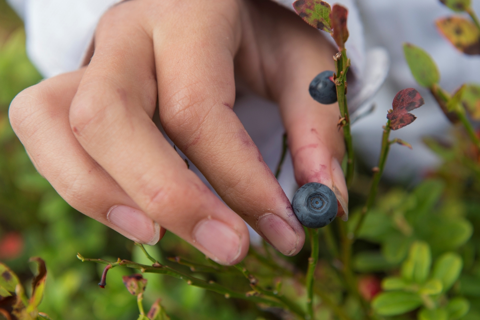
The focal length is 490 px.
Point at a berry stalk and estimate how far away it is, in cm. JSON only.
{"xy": [344, 109], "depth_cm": 12.4}
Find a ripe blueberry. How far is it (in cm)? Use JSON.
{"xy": [315, 205], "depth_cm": 12.6}
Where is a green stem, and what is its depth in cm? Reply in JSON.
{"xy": [186, 279], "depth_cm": 12.5}
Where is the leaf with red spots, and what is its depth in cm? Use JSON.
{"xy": [37, 284], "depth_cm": 11.3}
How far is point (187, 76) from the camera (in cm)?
13.0
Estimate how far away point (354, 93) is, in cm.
18.2
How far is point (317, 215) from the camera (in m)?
0.123
